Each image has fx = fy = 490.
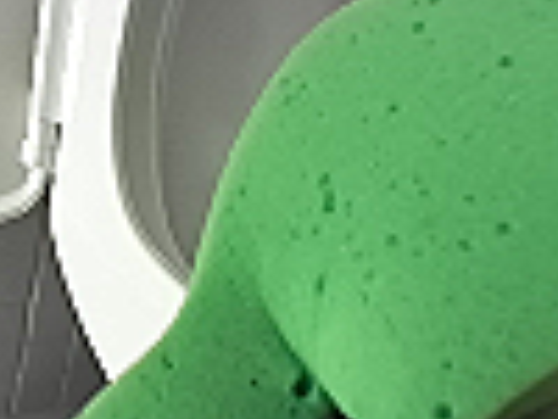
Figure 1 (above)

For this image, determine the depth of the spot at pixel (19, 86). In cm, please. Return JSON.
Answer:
{"value_cm": 38}
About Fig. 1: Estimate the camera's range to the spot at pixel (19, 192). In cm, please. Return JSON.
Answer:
{"value_cm": 38}
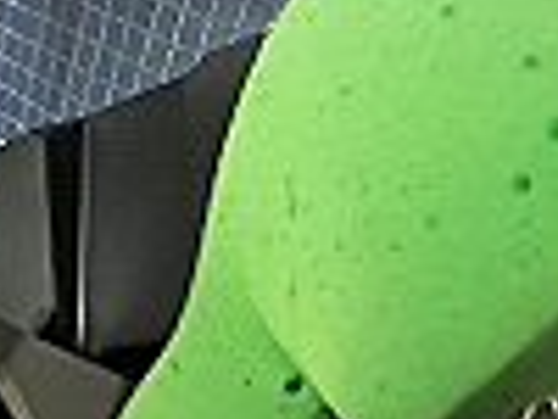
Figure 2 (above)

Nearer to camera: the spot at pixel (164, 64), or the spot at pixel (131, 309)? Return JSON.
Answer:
{"value": "spot at pixel (131, 309)"}
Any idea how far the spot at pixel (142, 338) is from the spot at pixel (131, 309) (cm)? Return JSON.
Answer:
{"value_cm": 3}
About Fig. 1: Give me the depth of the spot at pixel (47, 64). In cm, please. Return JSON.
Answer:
{"value_cm": 35}
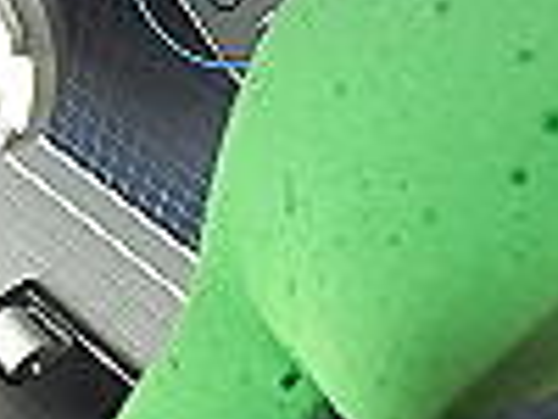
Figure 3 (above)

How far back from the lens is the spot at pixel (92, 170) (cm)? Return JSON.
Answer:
{"value_cm": 115}
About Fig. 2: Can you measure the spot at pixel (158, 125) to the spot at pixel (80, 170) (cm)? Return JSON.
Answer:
{"value_cm": 12}
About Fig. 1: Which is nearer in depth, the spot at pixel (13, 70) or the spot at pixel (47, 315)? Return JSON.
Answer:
{"value": "spot at pixel (13, 70)"}
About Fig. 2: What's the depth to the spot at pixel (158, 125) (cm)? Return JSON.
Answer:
{"value_cm": 46}
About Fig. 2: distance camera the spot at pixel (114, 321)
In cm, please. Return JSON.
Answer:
{"value_cm": 47}
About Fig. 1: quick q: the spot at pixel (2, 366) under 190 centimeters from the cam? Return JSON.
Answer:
{"value": true}
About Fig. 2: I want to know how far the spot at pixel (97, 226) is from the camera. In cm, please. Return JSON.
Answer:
{"value_cm": 50}
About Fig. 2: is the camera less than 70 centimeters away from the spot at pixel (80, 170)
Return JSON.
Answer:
{"value": true}
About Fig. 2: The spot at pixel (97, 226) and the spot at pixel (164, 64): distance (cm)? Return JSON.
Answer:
{"value_cm": 35}
